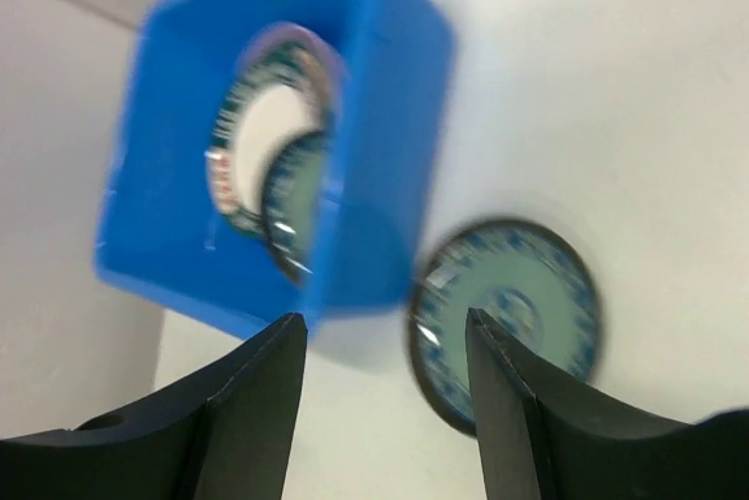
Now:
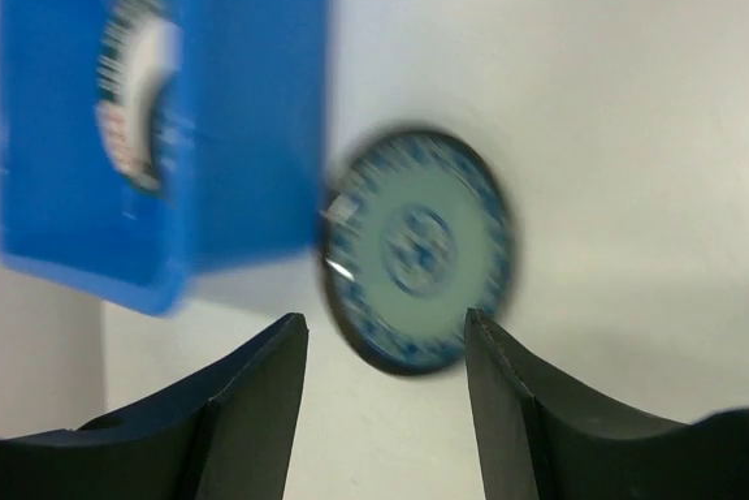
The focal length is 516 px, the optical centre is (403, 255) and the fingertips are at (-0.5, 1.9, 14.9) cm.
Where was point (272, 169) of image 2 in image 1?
[382, 238]
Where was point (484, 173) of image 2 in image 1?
[577, 266]
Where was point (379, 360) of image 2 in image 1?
[454, 418]
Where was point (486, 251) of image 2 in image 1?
[571, 336]
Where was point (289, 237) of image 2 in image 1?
[387, 297]
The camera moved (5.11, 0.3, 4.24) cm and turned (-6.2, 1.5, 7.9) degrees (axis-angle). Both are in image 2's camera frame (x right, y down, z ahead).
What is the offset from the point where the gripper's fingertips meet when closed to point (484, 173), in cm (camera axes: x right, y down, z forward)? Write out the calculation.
Same point in image 1: (577, 266)
Lens distortion: small
Corrected for the turn = (577, 266) rotated by (6.2, -1.5, -7.9) degrees = (559, 187)
Parallax in x = 559 − 484 = 75 px
Pixels from centre = 559 − 403 = 156 px
Depth = (focal length × move right − pixels from centre × move ahead) ÷ parallax = (516 × 5.11 − 156 × 4.24) ÷ 75 = (2636.76 − 661.44) ÷ 75 = 1975.32 ÷ 75 = 26.3 cm
Right of the camera = (x − centre x) × depth ÷ focal length = (484 − 403) × 26.3 ÷ 516 = 4.1 cm
Down from the camera = (y − centre y) × depth ÷ focal length = (173 − 255) × 26.3 ÷ 516 = -4.2 cm
Offset = (right, down, depth) − fingertips = (4.1, -4.2, 26.3) − (-0.5, 1.9, 14.9) = (4.6, -6.1, 11.4) cm
Would the fingertips close on that exact spot? no
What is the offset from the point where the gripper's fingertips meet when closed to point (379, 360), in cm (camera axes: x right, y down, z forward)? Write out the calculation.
Same point in image 1: (454, 418)
Lens distortion: small
Corrected for the turn = (454, 418) rotated by (6.2, -1.5, -7.9) degrees = (457, 351)
Parallax in x = 457 − 379 = 78 px
Pixels from centre = 457 − 403 = 54 px
Depth = (focal length × move right − pixels from centre × move ahead) ÷ parallax = (516 × 5.11 − 54 × 4.24) ÷ 78 = (2636.76 − 228.96) ÷ 78 = 2407.8 ÷ 78 = 30.9 cm
Right of the camera = (x − centre x) × depth ÷ focal length = (379 − 403) × 30.9 ÷ 516 = -1.4 cm
Down from the camera = (y − centre y) × depth ÷ focal length = (360 − 255) × 30.9 ÷ 516 = 6.3 cm
Offset = (right, down, depth) − fingertips = (-1.4, 6.3, 30.9) − (-0.5, 1.9, 14.9) = (-0.9, 4.4, 16.0) cm
Would the fingertips close on that exact spot? no
